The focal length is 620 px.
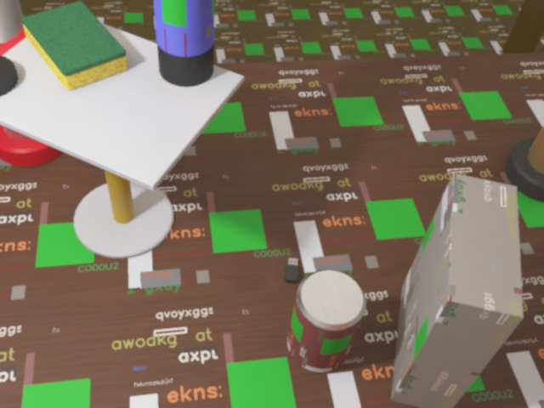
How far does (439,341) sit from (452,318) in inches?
1.72

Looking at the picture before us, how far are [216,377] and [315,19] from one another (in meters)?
2.30

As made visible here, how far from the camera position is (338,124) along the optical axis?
0.99 m

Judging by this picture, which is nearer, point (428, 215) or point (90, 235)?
point (90, 235)

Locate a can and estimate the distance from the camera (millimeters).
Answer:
[325,320], 640 millimeters

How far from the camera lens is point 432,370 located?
2.080 ft

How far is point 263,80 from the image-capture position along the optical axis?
104.7cm

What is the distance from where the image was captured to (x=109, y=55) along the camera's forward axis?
2.151 feet

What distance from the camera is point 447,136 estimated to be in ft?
3.26

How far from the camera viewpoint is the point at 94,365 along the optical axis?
0.70 meters

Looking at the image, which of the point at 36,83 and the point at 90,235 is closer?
the point at 36,83

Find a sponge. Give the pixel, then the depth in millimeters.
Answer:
(75, 45), 662 millimeters

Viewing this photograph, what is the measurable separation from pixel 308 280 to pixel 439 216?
0.504ft

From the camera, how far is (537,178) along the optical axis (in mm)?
901

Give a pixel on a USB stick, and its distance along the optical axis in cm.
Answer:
(291, 271), 79.4 cm

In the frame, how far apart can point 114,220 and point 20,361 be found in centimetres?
21.3

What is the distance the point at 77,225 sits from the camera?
817 millimetres

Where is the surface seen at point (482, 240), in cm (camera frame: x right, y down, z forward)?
(19.6, 3.4, 58.2)

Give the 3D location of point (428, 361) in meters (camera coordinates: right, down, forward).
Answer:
(0.156, 0.157, 0.623)

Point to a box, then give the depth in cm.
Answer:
[459,294], 54.2 cm
